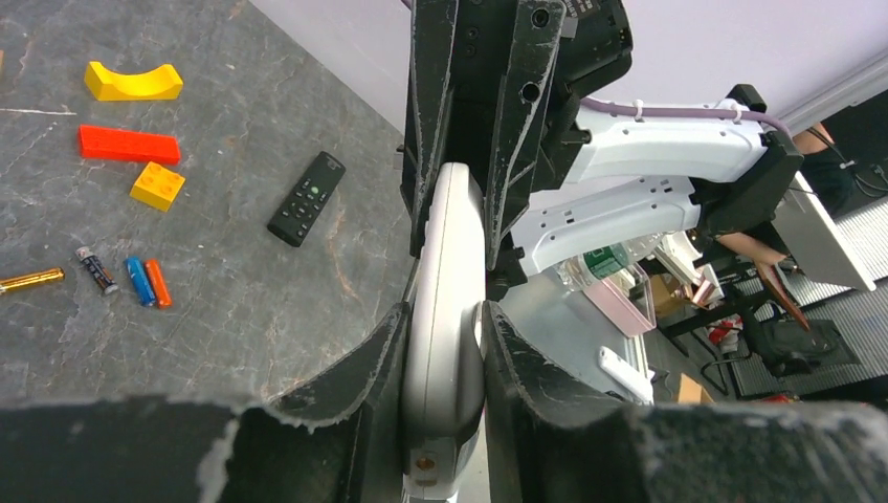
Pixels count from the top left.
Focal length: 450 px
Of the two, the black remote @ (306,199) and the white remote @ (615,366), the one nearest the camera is the black remote.
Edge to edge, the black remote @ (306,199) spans 40mm.
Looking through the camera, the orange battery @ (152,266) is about 375mm away.
